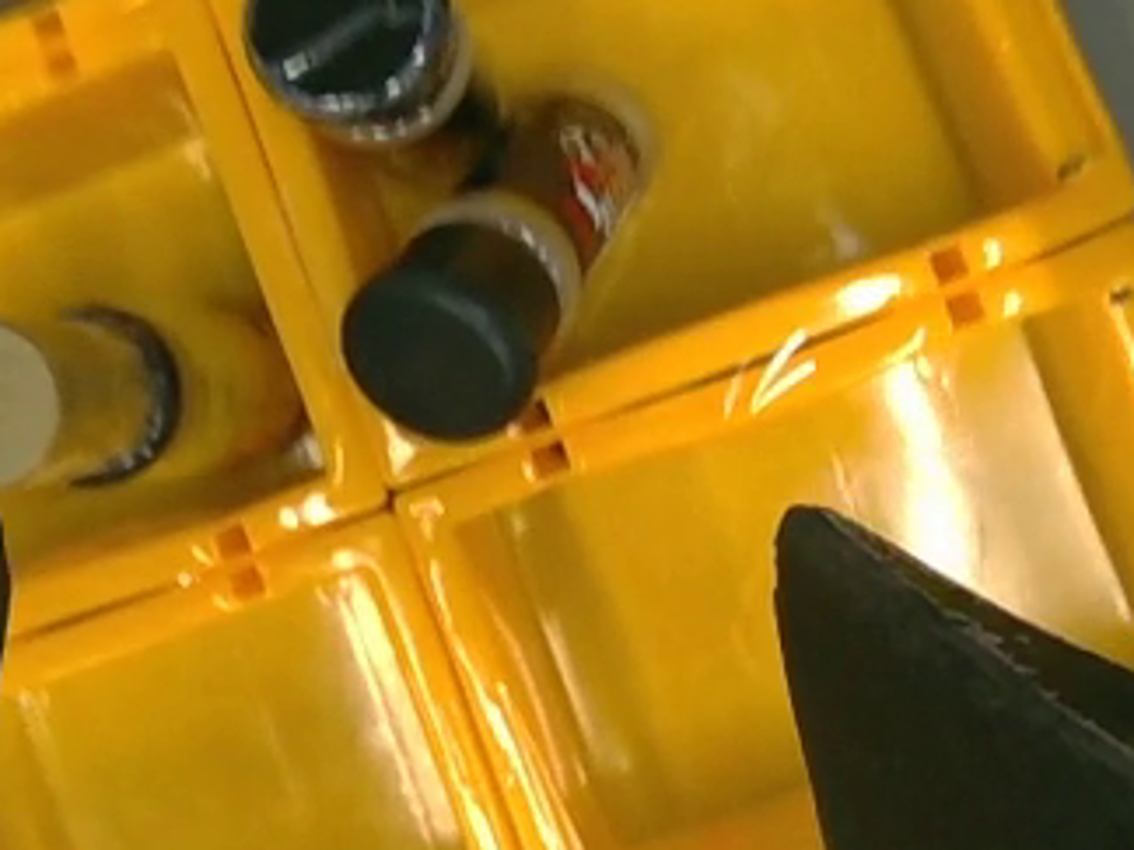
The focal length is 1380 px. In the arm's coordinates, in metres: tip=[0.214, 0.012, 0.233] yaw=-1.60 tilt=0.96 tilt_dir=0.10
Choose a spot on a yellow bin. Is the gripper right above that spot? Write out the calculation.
Yellow bin: at (1027, 431)
Spot straight below the gripper: (513, 493)
Offset right in the picture ≈ 0.122 m
Offset up in the picture ≈ 0.016 m
Picture right, in the arm's axes = (cos(yaw), sin(yaw)) = (cos(-1.60), sin(-1.60)) = (-0.029, -1.000)
Picture up, in the arm's axes = (-sin(yaw), cos(yaw)) = (1.000, -0.029)
Move = offset right × picture right + offset up × picture up = 0.122 × (-0.029, -1.000) + 0.016 × (1.000, -0.029) = (0.012, -0.122) m
Goal = tip + move = (0.214, 0.012) + (0.012, -0.122) = (0.226, -0.110) m
Distance to move = √(0.012² + (-0.122)²) = 0.123 m
Lined up (within 0.02 m)? 0.123 ≥ 0.02, so no
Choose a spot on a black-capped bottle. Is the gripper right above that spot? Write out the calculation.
Black-capped bottle: at (449, 334)
Spot straight below the gripper: (513, 493)
Offset right in the picture ≈ -0.010 m
Offset up in the picture ≈ 0.032 m
Picture right, in the arm's axes = (cos(yaw), sin(yaw)) = (cos(-1.60), sin(-1.60)) = (-0.029, -1.000)
Picture up, in the arm's axes = (-sin(yaw), cos(yaw)) = (1.000, -0.029)
Move = offset right × picture right + offset up × picture up = -0.010 × (-0.029, -1.000) + 0.032 × (1.000, -0.029) = (0.032, 0.009) m
Goal = tip + move = (0.214, 0.012) + (0.032, 0.009) = (0.246, 0.021) m
Distance to move = √(0.032² + 0.009²) = 0.033 m
Lined up (within 0.02 m)? 0.033 ≥ 0.02, so no
